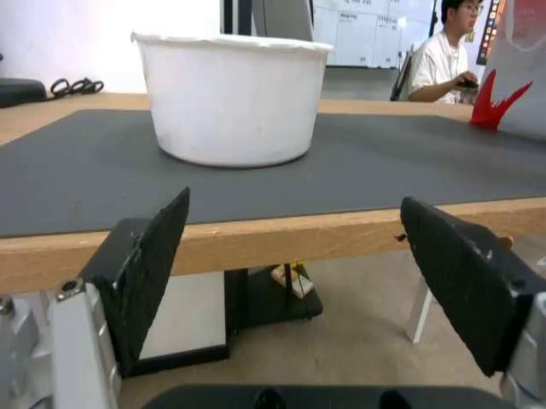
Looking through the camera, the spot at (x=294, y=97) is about 28.6 centimeters away.
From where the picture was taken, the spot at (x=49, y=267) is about 18.6 centimeters away.
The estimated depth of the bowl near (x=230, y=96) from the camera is 25.7 centimeters.
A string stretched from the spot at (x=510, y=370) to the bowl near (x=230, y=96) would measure 23.7 centimeters.
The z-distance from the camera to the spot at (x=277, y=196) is 25.2 centimeters.
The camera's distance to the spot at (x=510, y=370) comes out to 7.3 centimeters.
